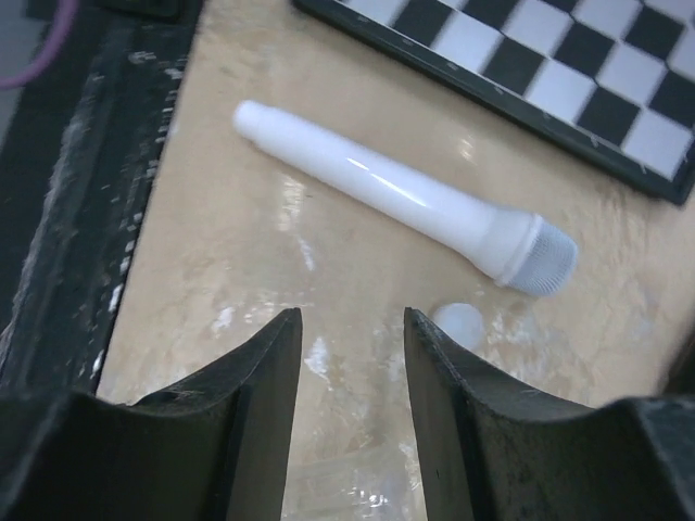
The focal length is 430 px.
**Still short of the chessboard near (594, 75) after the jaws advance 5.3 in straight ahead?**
Yes

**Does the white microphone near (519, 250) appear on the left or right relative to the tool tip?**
It's right for the white microphone near (519, 250).

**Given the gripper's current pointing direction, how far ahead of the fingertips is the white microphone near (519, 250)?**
The white microphone near (519, 250): 8.0 cm.

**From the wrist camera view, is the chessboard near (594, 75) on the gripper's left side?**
No

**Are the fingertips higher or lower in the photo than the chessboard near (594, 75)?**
In the photo, the fingertips appear lower than the chessboard near (594, 75).

